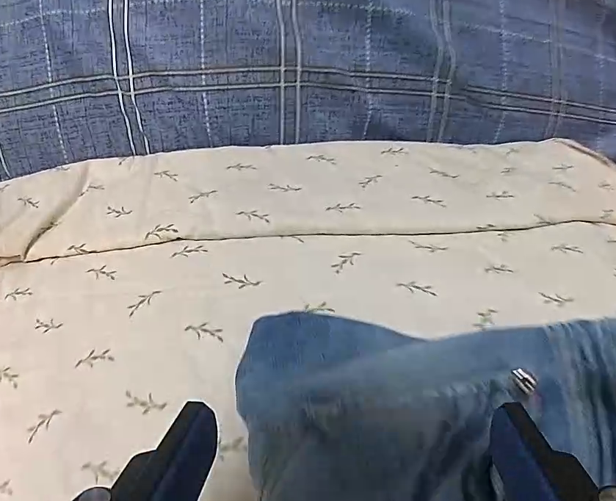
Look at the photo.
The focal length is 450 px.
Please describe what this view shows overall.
A piece of blue denim clothing lies on cream fabric printed with small green sprigs. Behind it is blue plaid fabric with pale lines, and two dark gripper fingers reach in from the bottom edge.
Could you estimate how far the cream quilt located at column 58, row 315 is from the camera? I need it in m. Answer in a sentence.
That's 0.262 meters.
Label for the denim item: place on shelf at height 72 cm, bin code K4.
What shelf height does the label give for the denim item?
72 cm
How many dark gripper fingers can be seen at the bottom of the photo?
Two
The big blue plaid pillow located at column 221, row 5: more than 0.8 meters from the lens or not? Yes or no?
no
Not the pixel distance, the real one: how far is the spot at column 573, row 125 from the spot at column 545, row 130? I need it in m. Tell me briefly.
Estimated: 0.048 meters.
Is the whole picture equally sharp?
No, the denim near the gripper looks somewhat blurred, while the fabric behind it is clearer.
